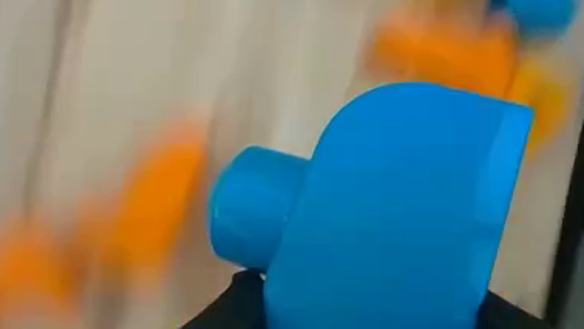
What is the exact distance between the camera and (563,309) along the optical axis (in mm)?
375

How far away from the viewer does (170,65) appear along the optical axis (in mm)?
335

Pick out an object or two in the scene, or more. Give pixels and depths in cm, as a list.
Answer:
- blue block (391, 269): 8.2 cm
- stud (252, 200): 9.4 cm

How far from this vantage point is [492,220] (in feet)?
0.267

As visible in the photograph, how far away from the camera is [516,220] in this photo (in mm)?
370

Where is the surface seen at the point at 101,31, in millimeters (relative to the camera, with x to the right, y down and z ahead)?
(-121, -84, 329)

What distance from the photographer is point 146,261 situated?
32.7 cm

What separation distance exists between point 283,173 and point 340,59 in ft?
0.881

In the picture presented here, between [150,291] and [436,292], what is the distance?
282 millimetres

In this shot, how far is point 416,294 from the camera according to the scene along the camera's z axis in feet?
0.262

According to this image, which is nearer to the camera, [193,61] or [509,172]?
[509,172]

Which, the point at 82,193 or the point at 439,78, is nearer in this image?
the point at 82,193

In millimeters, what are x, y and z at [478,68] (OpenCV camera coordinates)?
(126, -64, 338)

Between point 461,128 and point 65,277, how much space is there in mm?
301

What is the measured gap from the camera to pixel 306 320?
0.083m

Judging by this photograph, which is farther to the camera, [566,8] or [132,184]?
[566,8]

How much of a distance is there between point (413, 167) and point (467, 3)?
323mm

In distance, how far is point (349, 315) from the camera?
8.1cm
